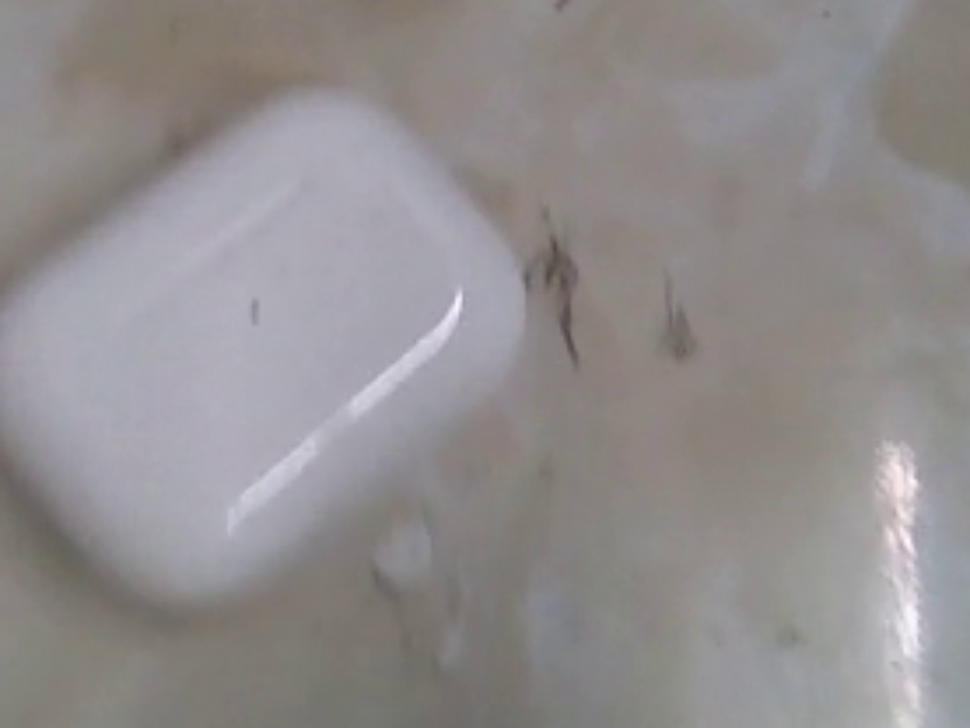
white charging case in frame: yes
